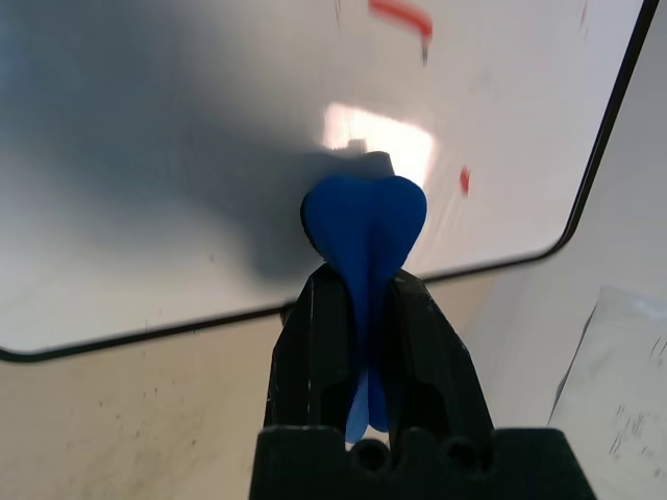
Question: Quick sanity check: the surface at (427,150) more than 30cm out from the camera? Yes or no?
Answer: No.

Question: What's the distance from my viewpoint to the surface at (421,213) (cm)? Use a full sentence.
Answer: The surface at (421,213) has a depth from the camera of 11.3cm.

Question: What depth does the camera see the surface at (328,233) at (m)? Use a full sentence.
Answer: The distance from the camera to the surface at (328,233) is 0.109m.

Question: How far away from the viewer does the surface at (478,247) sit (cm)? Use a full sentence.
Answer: The range from the camera to the surface at (478,247) is 15.1cm.

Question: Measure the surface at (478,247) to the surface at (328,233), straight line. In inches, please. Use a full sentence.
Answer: The segment joining the surface at (478,247) and the surface at (328,233) has a length of 2.8in.

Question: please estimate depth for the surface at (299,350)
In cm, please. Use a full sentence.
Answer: The surface at (299,350) is at a depth of 8.7cm.

